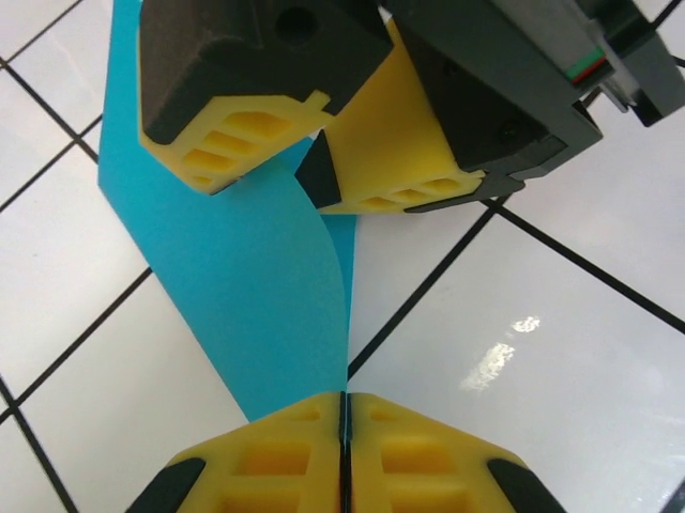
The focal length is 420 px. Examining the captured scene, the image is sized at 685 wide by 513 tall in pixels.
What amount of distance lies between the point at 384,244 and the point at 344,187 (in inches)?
2.02

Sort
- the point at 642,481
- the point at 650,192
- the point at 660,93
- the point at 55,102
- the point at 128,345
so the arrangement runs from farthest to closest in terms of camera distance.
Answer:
the point at 55,102 > the point at 128,345 > the point at 650,192 > the point at 642,481 > the point at 660,93

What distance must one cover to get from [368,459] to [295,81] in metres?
0.060

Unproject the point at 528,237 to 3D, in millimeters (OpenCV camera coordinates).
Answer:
(73, -8, 164)

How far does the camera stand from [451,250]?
168mm

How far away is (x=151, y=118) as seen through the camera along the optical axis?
0.078 m

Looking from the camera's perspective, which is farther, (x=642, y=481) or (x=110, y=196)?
(x=110, y=196)

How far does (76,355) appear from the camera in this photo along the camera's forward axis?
18.6cm

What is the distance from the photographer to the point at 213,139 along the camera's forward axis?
0.290 feet

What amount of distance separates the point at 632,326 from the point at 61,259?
0.247 metres

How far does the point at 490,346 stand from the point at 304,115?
0.372 ft

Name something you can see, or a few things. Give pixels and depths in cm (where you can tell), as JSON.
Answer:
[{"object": "white tiles", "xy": [557, 322], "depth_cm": 15.1}, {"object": "sheet", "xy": [247, 290]}]

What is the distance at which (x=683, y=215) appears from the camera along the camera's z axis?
0.155 metres

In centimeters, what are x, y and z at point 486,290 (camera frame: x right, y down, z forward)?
(5.5, 1.2, 16.0)

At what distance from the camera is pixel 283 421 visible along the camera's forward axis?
0.077m

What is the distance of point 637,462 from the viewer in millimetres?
131

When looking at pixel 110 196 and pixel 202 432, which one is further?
pixel 110 196

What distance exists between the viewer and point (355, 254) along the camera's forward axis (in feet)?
0.577
